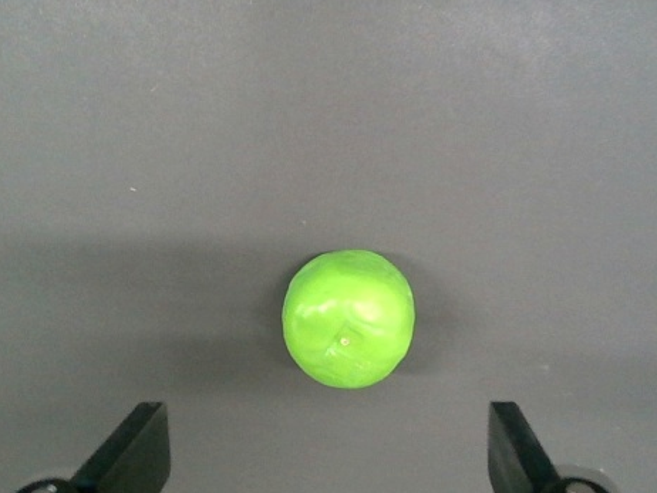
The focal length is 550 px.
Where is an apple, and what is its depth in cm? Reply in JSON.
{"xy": [350, 318], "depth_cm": 29.6}
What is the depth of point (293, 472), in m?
0.39
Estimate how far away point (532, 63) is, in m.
0.33
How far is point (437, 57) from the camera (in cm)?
33.0
